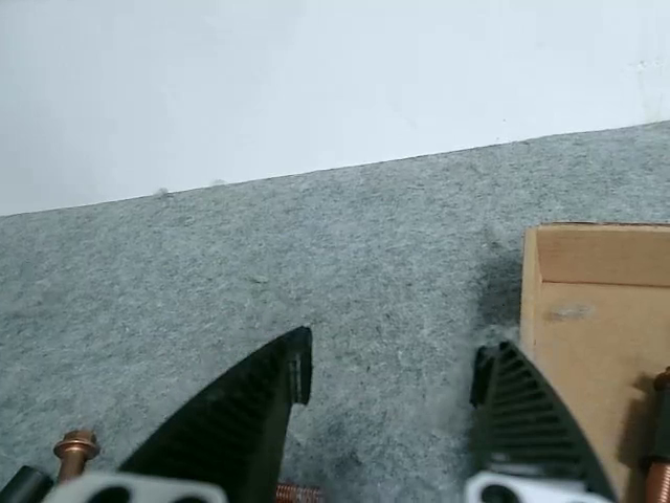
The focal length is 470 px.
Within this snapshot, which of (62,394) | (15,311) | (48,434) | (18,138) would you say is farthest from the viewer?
(18,138)

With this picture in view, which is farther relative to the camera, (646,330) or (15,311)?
(15,311)

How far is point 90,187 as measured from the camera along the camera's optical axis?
1.596 ft

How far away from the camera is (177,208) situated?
0.451 metres

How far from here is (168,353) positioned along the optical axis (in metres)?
0.294

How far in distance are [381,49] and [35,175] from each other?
14.60 inches

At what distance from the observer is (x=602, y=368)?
0.748 feet

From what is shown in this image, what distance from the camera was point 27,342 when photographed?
330 mm

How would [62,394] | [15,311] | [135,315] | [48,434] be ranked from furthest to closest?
[15,311]
[135,315]
[62,394]
[48,434]

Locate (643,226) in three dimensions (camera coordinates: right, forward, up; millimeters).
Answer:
(155, 249, 13)

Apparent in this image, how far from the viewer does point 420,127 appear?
43.0 cm

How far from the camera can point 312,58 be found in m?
0.402

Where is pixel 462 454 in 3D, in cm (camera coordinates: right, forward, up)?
(5.0, 20.8, -8.9)

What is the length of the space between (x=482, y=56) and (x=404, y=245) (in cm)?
18.2

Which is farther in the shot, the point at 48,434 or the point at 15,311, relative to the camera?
the point at 15,311

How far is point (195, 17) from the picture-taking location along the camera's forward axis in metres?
0.390

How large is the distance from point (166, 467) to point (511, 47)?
40.6cm

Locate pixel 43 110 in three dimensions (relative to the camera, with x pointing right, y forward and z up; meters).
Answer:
(-0.286, 0.444, 0.133)

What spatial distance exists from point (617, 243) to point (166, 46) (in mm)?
375

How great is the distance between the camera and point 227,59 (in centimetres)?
40.7

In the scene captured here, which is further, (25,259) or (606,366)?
(25,259)

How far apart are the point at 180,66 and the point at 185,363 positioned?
10.50 inches

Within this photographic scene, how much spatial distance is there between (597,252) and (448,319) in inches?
3.46
